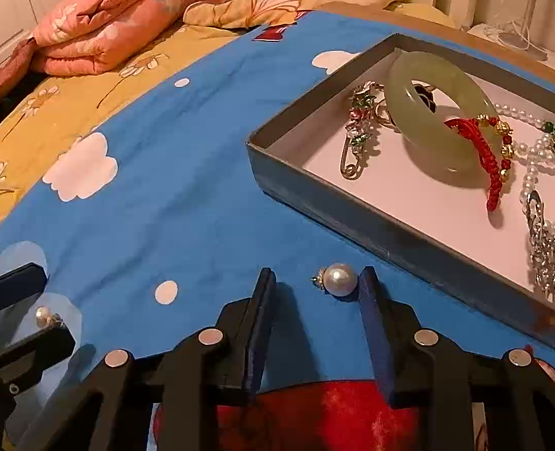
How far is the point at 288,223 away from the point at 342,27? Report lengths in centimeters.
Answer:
approx 24.6 centimeters
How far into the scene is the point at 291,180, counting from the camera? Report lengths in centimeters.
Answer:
Somewhere near 13.5 centimeters.
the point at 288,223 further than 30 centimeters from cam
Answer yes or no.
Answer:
No
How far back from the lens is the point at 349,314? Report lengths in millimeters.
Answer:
Depth: 121 millimeters.
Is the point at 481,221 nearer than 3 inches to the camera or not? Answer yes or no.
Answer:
No
